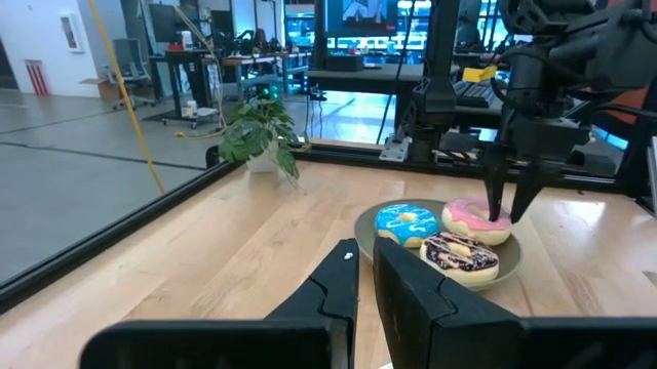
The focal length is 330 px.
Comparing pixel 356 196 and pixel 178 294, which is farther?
pixel 356 196

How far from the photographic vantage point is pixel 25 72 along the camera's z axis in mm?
4864

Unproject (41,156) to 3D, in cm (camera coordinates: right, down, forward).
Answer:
(-284.6, -31.0, 323.0)

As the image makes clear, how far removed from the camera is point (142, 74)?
438.7 cm

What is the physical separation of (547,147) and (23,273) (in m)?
0.57

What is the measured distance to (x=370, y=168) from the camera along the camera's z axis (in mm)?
707

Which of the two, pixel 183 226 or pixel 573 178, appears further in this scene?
pixel 573 178

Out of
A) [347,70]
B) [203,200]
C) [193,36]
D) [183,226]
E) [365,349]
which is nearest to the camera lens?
[365,349]

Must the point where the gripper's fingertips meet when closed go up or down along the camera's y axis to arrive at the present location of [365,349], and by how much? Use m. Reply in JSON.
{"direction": "down", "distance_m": 0.124}

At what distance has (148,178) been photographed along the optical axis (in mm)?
2752

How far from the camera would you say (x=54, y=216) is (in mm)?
2167

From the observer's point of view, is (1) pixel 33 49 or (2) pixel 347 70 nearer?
(2) pixel 347 70

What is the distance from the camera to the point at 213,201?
1.830 ft

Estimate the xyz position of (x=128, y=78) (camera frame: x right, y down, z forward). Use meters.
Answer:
(-2.671, -1.446, 4.348)

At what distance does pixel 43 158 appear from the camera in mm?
3170

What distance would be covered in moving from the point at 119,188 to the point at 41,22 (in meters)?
3.85

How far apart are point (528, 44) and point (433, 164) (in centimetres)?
34.4

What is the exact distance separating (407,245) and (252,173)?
38.0 cm

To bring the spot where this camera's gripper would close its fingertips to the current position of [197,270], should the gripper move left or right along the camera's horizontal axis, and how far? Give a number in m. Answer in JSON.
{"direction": "left", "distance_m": 0.168}

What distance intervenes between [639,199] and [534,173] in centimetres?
36.4

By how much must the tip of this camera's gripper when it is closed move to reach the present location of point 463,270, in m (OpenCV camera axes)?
(0.123, 0.064, 0.223)

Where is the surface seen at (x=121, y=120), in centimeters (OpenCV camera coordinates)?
(-290.5, -93.5, 456.9)

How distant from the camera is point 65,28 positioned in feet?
15.05

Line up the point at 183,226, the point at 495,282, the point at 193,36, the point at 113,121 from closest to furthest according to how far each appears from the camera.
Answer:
the point at 495,282
the point at 183,226
the point at 193,36
the point at 113,121

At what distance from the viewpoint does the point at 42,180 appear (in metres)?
2.69

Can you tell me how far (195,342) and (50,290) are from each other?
1.448 ft

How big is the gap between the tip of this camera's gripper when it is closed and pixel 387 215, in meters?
0.33
